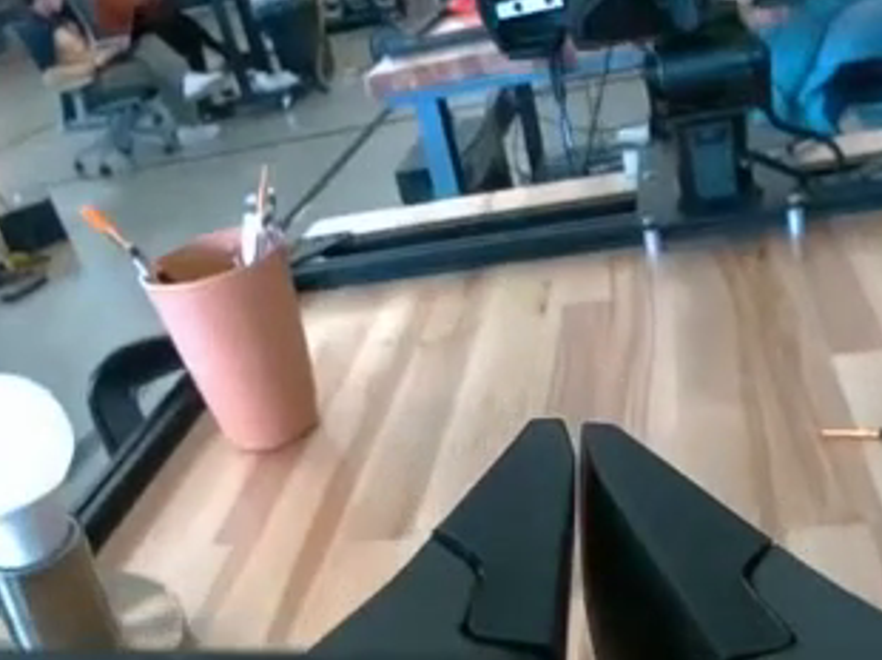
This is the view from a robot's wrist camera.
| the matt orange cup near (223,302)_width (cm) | 7 |
